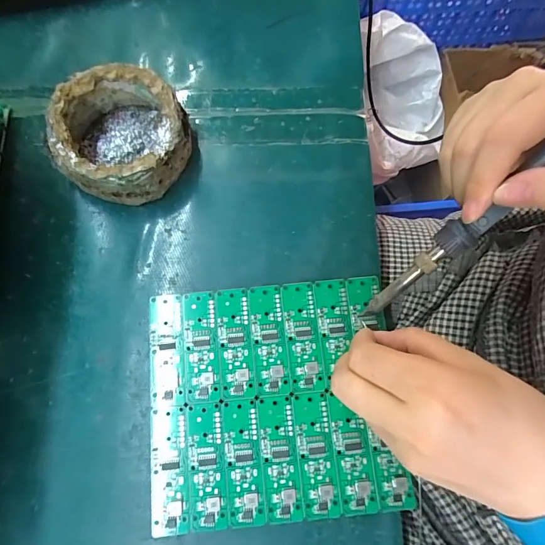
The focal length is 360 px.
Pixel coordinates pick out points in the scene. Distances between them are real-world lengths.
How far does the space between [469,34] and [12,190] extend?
107.2 centimetres

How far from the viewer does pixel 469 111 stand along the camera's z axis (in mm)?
204

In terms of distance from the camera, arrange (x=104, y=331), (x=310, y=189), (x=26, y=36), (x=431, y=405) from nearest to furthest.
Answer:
(x=431, y=405)
(x=104, y=331)
(x=310, y=189)
(x=26, y=36)

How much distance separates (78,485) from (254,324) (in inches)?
5.63

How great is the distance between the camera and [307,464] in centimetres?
21.0

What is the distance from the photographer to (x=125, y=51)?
0.29 m

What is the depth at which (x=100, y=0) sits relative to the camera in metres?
0.30

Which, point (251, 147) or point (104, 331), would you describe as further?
point (251, 147)

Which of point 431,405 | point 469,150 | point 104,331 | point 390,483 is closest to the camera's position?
point 431,405

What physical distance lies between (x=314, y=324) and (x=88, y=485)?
168 mm

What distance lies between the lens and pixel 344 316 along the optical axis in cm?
23.1

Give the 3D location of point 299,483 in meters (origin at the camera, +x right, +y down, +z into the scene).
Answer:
(0.016, 0.123, 0.208)

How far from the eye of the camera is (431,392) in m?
0.15

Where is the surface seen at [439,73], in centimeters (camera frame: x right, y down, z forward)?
(36.5, -43.3, 77.5)

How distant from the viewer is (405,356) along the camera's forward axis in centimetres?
16.8

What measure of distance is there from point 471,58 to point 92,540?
1.09 metres

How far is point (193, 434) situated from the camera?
0.21 metres

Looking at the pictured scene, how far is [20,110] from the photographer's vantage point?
0.893 ft

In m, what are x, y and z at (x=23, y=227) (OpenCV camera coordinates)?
(-0.177, -0.032, 0.252)

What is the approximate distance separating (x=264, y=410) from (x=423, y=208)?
686 mm

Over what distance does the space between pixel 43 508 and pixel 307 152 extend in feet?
0.95

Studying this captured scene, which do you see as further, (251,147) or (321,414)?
(251,147)

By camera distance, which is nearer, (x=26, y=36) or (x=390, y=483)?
(x=390, y=483)
